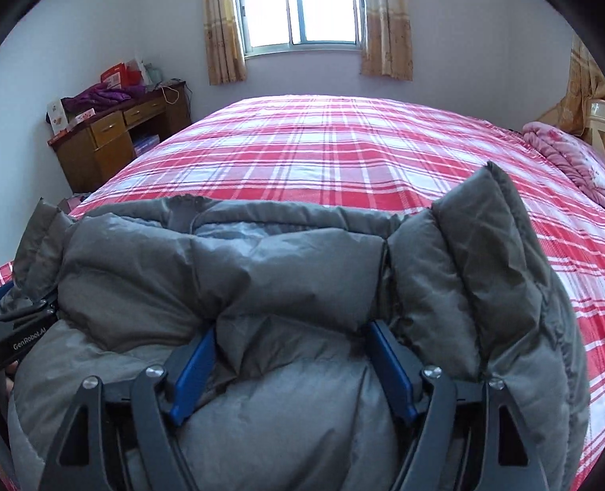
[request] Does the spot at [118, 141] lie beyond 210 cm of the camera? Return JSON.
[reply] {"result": false}
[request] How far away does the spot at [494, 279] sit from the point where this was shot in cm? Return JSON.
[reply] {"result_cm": 8.6}
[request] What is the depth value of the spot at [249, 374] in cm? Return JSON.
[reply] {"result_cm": 10.3}
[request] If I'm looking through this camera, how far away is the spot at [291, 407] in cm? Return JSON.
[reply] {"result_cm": 8.5}
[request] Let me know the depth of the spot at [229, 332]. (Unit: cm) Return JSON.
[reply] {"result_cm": 10.8}
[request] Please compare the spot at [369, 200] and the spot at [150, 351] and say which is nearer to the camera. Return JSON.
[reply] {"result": "spot at [150, 351]"}
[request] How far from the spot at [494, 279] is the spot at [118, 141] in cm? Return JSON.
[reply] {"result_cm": 158.7}
